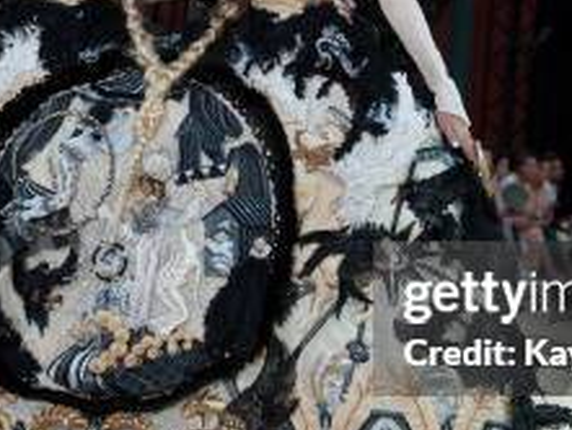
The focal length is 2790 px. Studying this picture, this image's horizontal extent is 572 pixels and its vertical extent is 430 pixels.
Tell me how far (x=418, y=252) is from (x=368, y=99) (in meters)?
0.32

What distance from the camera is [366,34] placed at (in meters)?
5.40

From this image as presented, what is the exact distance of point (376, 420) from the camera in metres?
5.15

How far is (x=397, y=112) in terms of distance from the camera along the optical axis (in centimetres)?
529

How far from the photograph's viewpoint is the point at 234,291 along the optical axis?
17.1 ft

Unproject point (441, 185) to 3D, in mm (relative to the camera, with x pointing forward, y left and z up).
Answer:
(5234, -291, 56)

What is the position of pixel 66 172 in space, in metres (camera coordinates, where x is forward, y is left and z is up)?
(5.39, 0.43, 0.08)

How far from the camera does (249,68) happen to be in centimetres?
538

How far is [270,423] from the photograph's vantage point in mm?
5180

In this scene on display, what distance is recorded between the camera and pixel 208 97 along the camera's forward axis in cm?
537

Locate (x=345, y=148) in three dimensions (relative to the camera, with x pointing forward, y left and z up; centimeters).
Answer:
(528, -11, 12)

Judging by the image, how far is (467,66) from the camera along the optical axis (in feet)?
64.5

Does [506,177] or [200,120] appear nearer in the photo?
[200,120]

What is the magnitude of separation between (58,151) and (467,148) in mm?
797

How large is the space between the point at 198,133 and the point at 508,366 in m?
0.74

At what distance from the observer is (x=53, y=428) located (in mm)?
5278

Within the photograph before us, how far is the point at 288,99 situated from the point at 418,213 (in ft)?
1.13

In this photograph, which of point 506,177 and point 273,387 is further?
point 506,177

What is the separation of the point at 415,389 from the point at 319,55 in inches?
27.2

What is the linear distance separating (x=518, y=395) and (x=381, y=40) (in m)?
0.75

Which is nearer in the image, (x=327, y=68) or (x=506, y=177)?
(x=327, y=68)
